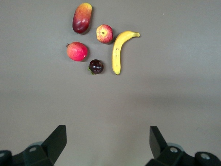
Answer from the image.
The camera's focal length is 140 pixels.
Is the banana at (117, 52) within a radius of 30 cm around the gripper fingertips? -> No.
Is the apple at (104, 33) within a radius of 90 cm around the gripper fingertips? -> Yes.
